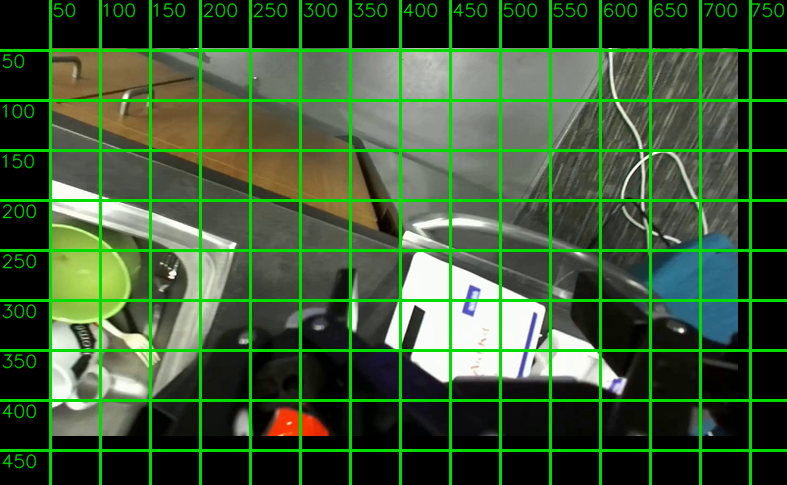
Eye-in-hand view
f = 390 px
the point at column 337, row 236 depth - 473 millimetres
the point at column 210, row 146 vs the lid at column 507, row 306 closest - The lid at column 507, row 306
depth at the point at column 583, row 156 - 1449 millimetres
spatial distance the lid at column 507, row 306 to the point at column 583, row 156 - 1162 millimetres
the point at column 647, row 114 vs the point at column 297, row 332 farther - The point at column 647, row 114
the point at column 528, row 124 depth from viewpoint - 1351 millimetres
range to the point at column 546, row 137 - 1387 millimetres
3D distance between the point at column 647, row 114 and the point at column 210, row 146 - 1487 millimetres
